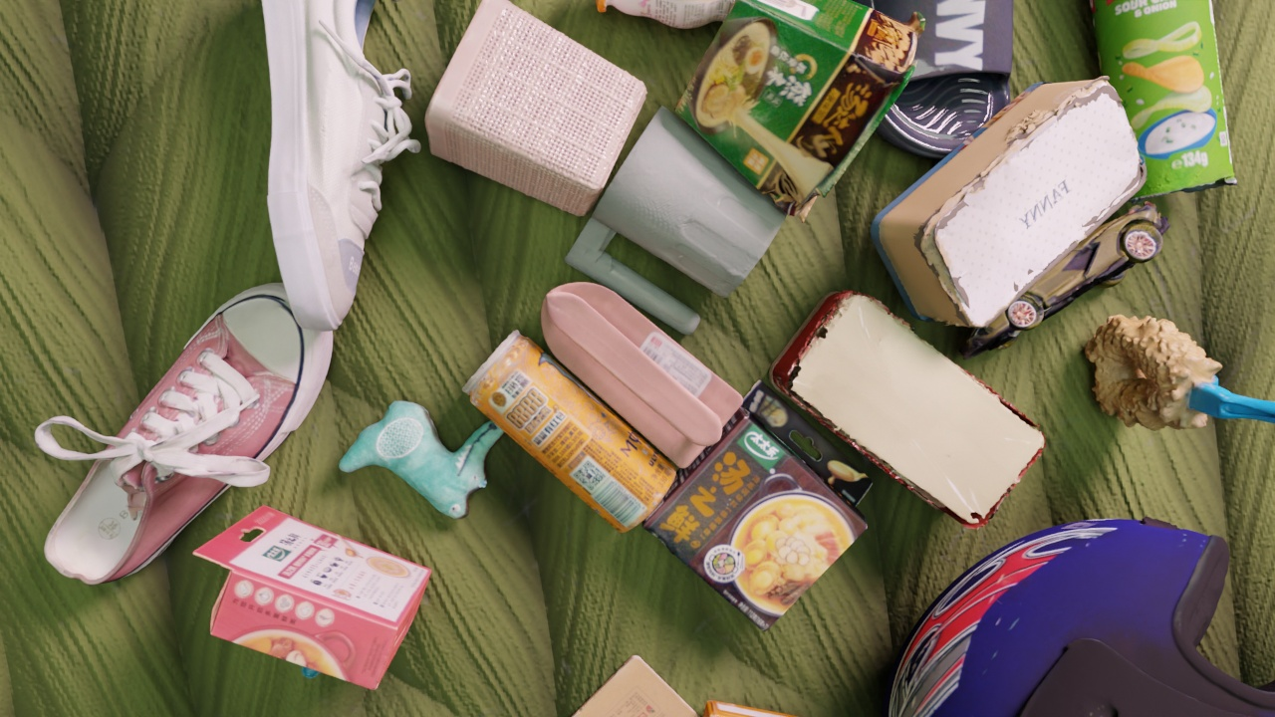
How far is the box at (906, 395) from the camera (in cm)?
60.7
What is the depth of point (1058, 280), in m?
0.589
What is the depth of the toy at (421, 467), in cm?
62.3
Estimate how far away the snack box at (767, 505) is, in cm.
62.7
